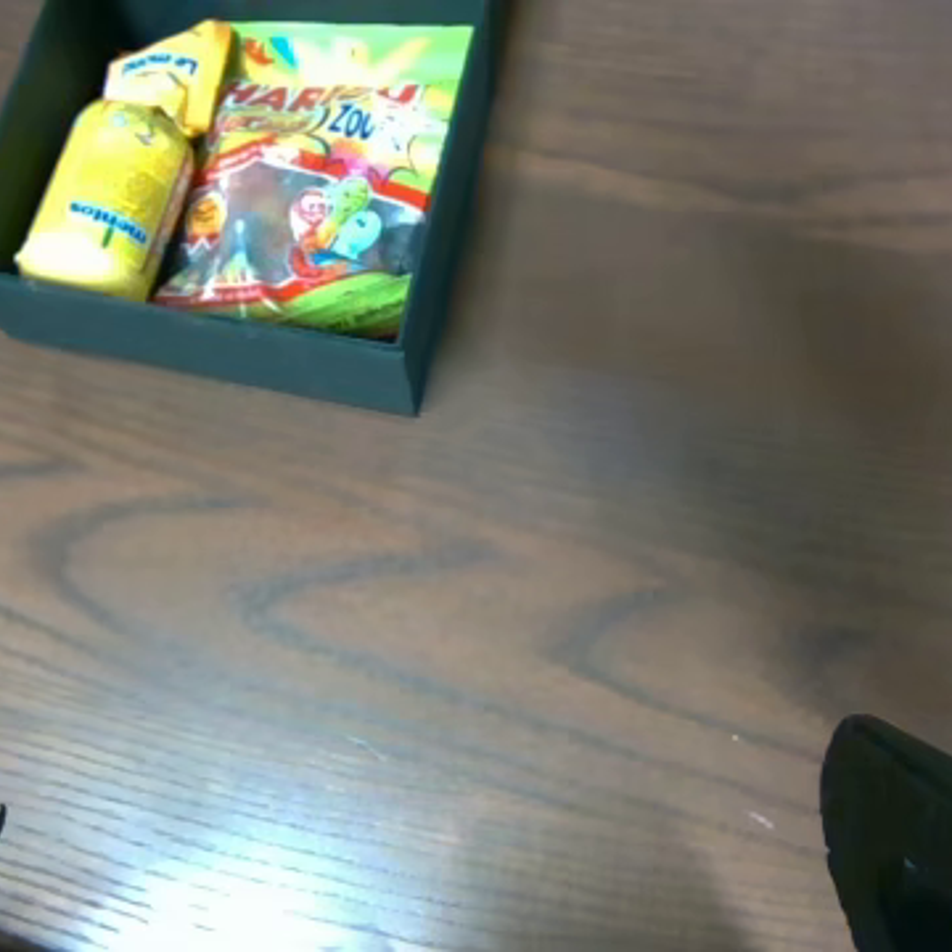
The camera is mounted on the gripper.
Along the tool's pointing axis, how far past the tip is the box seen at (321,366)? Tell me briefly.
26.8 centimeters.
left or right of the gripper, the box seen at (321,366)? Answer in a sentence.
It's left for the box seen at (321,366).
